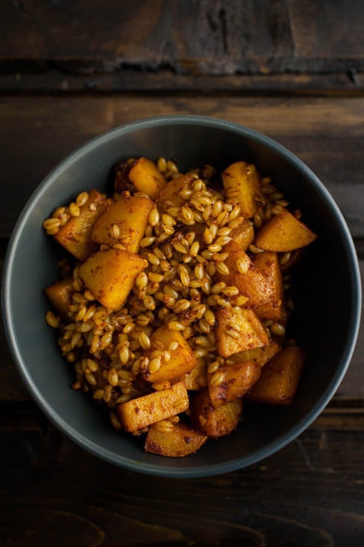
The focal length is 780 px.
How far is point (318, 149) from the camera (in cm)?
41.0
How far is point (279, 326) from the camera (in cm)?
35.6
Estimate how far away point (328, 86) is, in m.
0.42
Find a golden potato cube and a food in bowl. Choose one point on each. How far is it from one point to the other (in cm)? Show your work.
Golden potato cube: at (153, 407), depth ≈ 33.5 cm
Food in bowl: at (178, 300), depth ≈ 33.8 cm
Gap across the image ≈ 4.7 cm
Depth gap = 33.8 - 33.5 = 0.3 cm
Straight-line distance = sqrt(gap across the image^2 + depth gap^2) = sqrt(4.7^2 + 0.3^2) = 4.7 cm
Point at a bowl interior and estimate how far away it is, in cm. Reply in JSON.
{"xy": [310, 301], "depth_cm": 36.2}
